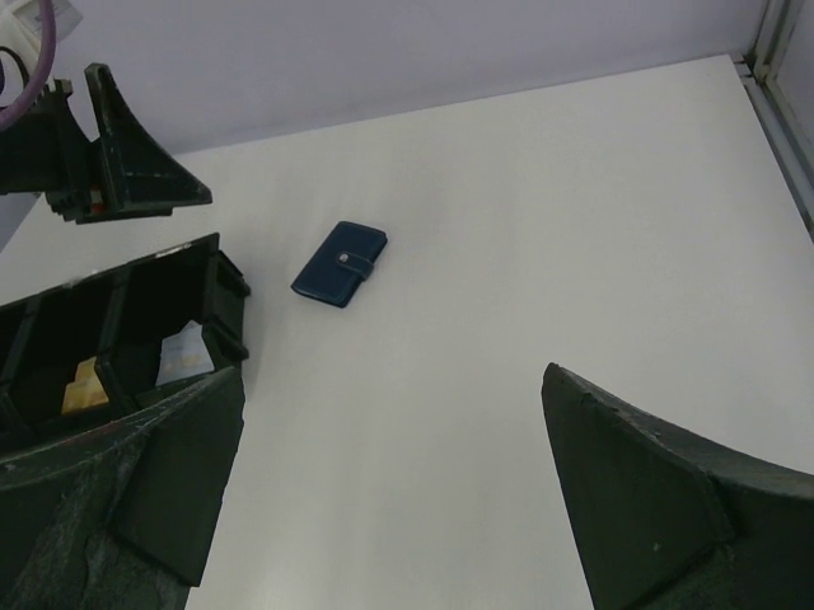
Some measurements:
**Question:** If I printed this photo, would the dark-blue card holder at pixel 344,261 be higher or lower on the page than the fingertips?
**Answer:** higher

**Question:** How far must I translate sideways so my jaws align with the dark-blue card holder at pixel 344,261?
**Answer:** left by 7cm

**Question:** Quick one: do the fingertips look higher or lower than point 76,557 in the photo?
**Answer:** higher

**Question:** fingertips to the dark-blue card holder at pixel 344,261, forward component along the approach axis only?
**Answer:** about 32cm

